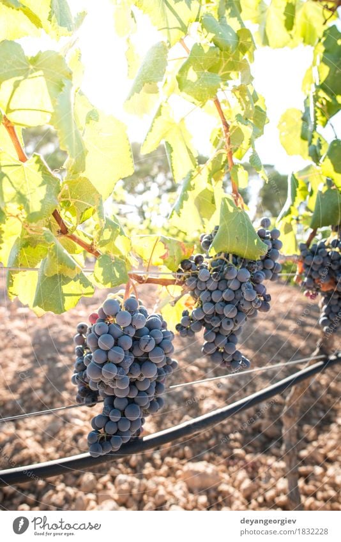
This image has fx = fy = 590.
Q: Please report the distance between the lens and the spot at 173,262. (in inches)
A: 30.8
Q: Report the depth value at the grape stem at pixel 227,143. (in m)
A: 0.811
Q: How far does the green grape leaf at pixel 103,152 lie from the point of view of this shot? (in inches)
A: 25.9
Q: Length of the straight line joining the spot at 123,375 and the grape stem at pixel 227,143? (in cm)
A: 35.2
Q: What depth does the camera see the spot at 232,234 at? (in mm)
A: 736
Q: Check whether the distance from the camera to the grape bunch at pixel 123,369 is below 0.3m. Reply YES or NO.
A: NO
